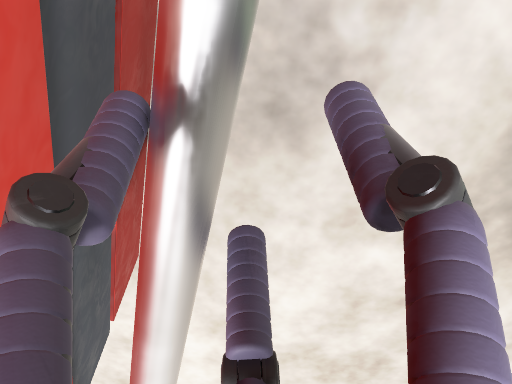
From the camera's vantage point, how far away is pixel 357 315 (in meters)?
1.322

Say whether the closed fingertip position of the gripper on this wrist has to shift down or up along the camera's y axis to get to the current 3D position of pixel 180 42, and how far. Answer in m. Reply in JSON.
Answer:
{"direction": "up", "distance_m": 0.027}

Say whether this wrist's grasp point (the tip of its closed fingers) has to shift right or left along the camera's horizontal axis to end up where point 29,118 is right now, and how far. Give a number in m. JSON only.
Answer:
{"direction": "left", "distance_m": 0.116}

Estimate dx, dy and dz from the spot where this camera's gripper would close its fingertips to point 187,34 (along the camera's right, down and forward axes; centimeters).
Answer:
(-1.0, -2.9, -3.8)

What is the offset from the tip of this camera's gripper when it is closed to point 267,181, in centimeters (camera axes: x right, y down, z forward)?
(3.1, -2.0, 89.9)

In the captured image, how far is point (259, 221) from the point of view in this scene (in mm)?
1110

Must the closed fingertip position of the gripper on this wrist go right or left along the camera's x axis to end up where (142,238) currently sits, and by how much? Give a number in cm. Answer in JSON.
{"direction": "left", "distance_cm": 3.2}

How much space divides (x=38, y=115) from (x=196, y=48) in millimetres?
184

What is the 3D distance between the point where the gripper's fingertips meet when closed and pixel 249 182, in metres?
0.905

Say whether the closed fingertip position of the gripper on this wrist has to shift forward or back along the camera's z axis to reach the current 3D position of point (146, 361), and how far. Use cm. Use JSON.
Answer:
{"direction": "forward", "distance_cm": 4.4}

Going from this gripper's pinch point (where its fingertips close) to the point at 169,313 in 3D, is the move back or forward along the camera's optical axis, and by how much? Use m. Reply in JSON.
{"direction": "forward", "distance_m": 0.024}

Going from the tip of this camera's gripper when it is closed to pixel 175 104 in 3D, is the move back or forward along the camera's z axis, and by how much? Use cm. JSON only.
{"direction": "back", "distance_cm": 2.7}

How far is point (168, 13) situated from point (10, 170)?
17.2 cm

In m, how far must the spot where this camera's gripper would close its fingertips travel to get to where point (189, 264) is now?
0.034

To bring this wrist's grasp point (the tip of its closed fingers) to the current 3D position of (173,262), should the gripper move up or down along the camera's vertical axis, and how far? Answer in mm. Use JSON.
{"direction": "down", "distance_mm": 27}

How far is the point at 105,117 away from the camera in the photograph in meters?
0.109

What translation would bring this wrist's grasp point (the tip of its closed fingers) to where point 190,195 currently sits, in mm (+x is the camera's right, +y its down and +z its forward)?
(-14, 6, -10)

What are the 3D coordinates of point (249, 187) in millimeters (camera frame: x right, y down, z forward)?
(-16, -11, 1044)

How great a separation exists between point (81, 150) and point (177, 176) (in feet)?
0.085

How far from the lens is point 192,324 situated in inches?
55.38
